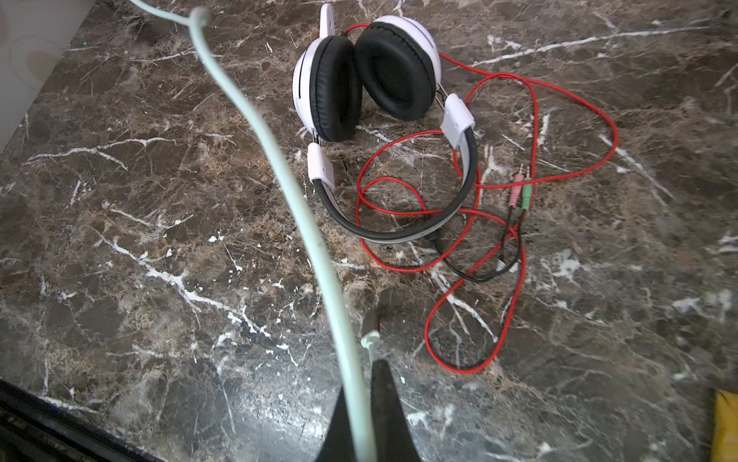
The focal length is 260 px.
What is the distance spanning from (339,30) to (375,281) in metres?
0.357

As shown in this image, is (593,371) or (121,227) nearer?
(593,371)

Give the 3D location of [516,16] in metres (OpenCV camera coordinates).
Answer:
(0.195, -0.259, 0.340)

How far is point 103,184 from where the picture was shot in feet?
1.292

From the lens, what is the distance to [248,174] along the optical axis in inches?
13.71

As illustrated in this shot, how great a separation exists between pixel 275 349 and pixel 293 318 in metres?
0.034

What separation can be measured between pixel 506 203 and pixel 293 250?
241 millimetres

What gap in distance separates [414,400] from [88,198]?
52.6 cm

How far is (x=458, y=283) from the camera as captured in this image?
25.7cm

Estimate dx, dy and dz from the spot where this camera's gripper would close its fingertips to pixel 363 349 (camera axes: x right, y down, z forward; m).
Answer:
(-0.004, 0.063, 0.165)

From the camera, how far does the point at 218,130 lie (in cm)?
38.1

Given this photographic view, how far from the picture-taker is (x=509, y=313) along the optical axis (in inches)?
9.52

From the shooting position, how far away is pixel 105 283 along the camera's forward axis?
0.342 m

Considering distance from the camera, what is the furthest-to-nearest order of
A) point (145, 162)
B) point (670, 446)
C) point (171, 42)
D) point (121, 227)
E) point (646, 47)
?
1. point (171, 42)
2. point (145, 162)
3. point (121, 227)
4. point (646, 47)
5. point (670, 446)

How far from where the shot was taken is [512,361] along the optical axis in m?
0.233

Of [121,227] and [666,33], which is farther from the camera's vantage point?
[121,227]

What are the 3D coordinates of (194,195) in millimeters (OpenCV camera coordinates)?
(-239, -42, 355)

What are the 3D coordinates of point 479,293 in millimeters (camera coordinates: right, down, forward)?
(109, 61, 255)

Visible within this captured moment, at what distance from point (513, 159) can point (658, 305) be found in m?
0.173

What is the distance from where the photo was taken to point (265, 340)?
281mm

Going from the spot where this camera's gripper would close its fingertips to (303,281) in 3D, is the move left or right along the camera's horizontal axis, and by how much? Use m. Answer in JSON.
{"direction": "left", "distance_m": 0.072}

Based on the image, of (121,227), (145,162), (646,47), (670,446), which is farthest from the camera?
(145,162)

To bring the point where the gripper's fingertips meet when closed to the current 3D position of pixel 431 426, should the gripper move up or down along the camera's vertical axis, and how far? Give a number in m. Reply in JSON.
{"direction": "down", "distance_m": 0.116}

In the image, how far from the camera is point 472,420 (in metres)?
0.227

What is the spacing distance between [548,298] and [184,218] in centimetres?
43.4

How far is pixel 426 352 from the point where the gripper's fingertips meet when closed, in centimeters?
17.6

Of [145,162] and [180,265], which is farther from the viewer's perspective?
[145,162]
